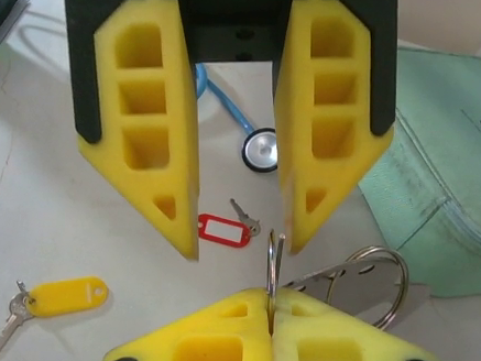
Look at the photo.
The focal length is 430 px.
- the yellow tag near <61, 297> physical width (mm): 21
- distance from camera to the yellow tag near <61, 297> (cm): 28
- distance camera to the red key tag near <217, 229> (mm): 352
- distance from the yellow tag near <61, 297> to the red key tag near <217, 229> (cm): 12
